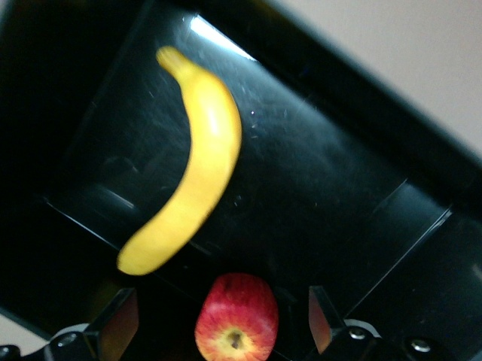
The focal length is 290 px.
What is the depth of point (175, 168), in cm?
25.3
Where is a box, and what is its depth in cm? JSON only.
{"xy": [316, 189], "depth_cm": 24.7}
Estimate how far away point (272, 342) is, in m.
0.220
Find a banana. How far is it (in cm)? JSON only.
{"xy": [192, 169], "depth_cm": 21.5}
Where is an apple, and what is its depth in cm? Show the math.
Location: (237, 320)
Edge pixels: (198, 317), (278, 317)
Apparent size = 278 − 198 = 80 px
True size ≈ 6.2 cm
Depth = focal length × true size ÷ apparent size = 290 × 6.2 ÷ 80 = 22.5 cm
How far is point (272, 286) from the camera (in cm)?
27.2
